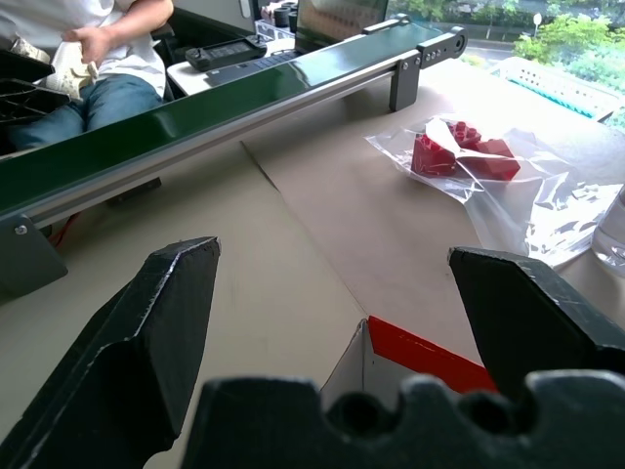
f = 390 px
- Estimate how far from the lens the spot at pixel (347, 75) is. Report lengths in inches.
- About 17.4 in.
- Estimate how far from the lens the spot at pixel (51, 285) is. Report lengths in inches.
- About 12.3 in.
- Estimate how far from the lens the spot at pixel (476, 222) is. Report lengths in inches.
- About 12.4 in.
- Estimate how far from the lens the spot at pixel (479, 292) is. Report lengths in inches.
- About 3.5 in.
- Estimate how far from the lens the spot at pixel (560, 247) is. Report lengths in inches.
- About 12.1 in.
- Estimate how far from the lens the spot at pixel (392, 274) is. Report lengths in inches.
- About 12.0 in.
